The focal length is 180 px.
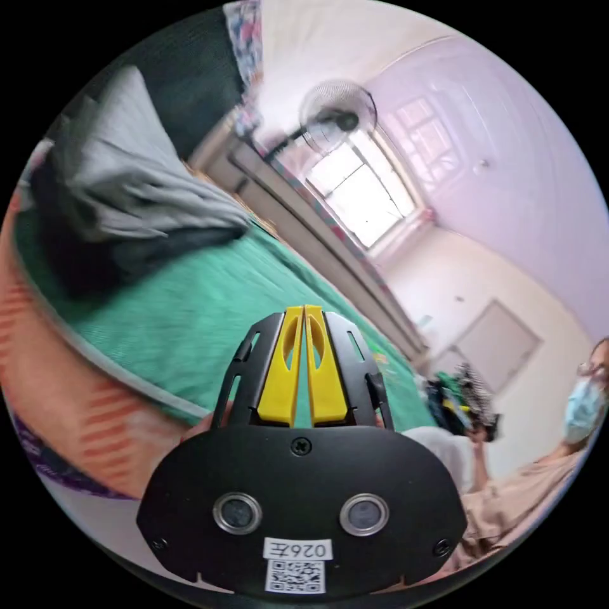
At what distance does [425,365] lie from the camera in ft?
9.735

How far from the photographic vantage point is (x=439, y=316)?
3.171 metres

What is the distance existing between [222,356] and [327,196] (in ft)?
14.089

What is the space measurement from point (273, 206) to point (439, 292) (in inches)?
152.13

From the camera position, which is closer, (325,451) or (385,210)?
(325,451)

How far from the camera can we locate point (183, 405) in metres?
0.124

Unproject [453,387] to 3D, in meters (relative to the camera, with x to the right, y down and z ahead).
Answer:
(1.024, 0.540, 0.922)

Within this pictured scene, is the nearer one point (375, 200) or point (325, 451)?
point (325, 451)

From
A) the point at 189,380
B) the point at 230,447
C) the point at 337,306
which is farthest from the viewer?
the point at 337,306

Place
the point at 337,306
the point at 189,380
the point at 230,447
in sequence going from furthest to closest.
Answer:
the point at 337,306 → the point at 189,380 → the point at 230,447

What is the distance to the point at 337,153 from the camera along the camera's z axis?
9.765 ft

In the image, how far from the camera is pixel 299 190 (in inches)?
53.91

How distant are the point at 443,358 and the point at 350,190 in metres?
4.115

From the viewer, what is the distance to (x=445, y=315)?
307.9 cm

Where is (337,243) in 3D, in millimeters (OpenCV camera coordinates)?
(322, -680, 1744)

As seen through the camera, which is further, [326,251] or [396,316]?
[396,316]

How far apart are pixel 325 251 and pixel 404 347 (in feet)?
8.561

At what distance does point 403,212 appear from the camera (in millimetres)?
4036

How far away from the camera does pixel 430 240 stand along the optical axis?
403.2 cm

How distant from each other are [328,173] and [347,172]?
0.456 metres

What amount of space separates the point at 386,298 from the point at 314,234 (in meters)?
1.327

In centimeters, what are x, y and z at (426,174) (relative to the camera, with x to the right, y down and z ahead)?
(273.0, -308.8, 278.9)

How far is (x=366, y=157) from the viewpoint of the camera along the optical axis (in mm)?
3069
